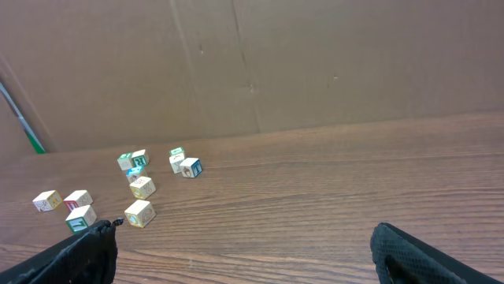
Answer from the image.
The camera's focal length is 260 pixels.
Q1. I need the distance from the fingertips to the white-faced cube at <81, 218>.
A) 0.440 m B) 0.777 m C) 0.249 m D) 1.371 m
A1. A) 0.440 m

